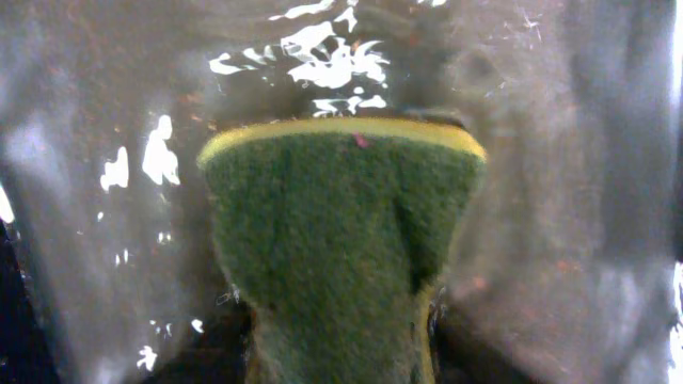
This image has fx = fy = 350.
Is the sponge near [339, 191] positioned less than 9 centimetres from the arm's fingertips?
Yes
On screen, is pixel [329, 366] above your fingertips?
No
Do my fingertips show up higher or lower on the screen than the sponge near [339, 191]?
Lower
